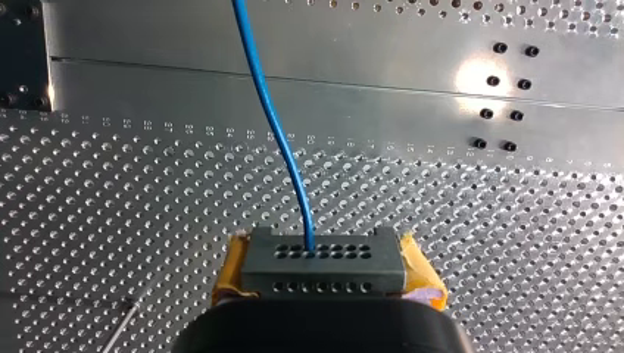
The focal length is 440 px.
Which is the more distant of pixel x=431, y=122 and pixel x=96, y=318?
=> pixel x=96, y=318
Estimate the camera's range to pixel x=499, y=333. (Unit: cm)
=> 50.9 centimetres
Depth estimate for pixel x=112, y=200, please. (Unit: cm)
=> 45.7 centimetres
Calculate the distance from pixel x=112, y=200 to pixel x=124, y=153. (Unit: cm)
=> 5.3 centimetres
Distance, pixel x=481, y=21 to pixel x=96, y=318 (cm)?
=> 50.9 centimetres
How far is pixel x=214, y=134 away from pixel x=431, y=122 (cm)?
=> 21.4 centimetres
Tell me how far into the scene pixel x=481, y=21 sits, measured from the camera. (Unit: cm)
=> 40.5 centimetres
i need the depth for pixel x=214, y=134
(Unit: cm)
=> 43.6 centimetres
